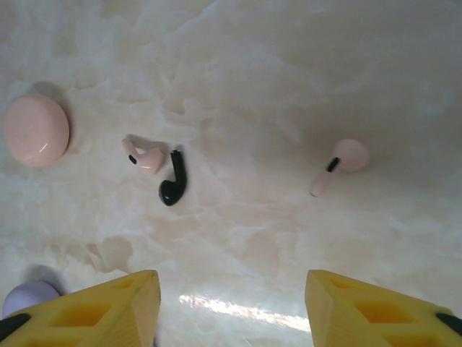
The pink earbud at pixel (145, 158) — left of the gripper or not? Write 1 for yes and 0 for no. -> 1
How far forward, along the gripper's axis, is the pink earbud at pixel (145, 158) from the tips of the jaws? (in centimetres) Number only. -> 8.7
